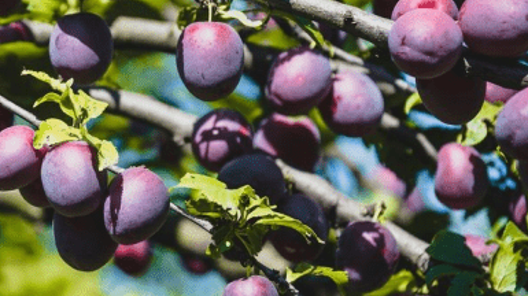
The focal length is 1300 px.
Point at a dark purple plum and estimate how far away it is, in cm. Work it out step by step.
Pixel: (210, 59)
Endpoints: (207, 22), (213, 100)
Size in pixels = sqrt((213 - 207)**2 + (100 - 22)**2) = 78 px
Real size ~ 3.6 cm
Distance from the camera = focal length * real size / size in pixels = 1300 * 3.6 / 78 = 60.0 cm
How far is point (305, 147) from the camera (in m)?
0.73
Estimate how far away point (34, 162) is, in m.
0.58
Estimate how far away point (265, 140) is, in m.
0.73
